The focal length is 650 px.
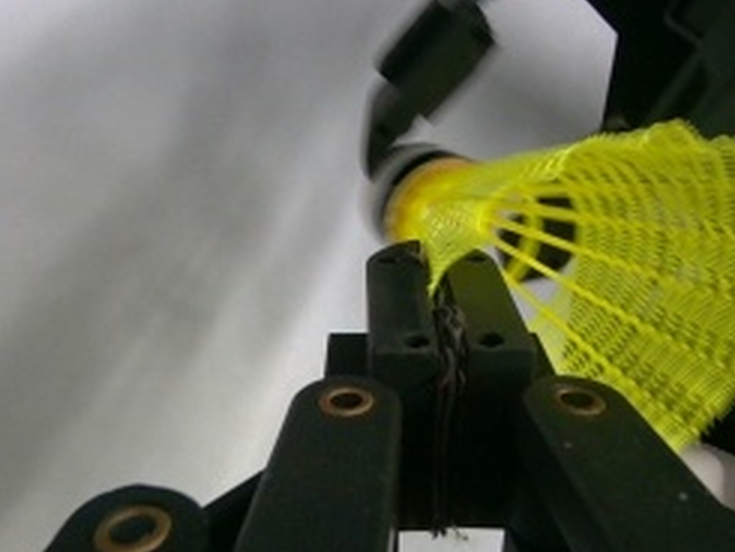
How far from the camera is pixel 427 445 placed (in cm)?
8.3

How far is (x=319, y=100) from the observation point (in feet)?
0.873

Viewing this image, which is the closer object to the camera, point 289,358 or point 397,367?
point 397,367

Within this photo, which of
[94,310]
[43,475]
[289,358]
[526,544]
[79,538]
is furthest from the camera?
[289,358]

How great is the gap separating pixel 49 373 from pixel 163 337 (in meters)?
0.033

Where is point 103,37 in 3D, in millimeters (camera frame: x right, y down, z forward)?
(-89, -81, 219)

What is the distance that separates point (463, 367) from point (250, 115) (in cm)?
18.4

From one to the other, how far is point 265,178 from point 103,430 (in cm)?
10.4

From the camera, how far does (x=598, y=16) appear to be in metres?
0.452

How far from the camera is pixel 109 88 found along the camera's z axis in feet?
0.700

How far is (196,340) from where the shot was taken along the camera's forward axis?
198 millimetres

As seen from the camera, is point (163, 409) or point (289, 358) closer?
point (163, 409)

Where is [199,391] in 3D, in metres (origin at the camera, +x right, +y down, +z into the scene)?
(-0.050, 0.034, 0.192)

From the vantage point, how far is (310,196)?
24.5cm

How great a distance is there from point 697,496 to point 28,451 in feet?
0.511

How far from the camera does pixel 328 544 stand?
0.178ft

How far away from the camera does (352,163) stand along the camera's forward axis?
0.865 feet

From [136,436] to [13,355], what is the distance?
1.50 inches

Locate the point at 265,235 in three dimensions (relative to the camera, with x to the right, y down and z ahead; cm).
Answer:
(-3.5, -1.4, 22.7)

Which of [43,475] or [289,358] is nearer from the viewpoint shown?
[43,475]

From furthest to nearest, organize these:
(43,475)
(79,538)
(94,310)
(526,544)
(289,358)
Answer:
(289,358) > (94,310) > (43,475) > (526,544) > (79,538)

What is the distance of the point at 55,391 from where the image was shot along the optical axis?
17.0 cm

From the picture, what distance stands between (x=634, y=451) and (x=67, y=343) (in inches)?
6.10
